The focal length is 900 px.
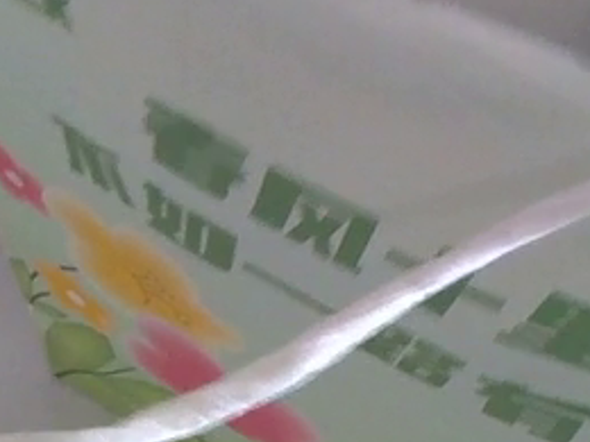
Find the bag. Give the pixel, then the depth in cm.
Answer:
[538,386], 15.5 cm

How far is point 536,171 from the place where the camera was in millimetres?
116

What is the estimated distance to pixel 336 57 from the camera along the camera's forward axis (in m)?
0.12

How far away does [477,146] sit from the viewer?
11.8 cm

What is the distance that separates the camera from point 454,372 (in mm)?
167

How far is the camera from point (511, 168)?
11.8 cm

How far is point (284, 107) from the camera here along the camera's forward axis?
131 millimetres
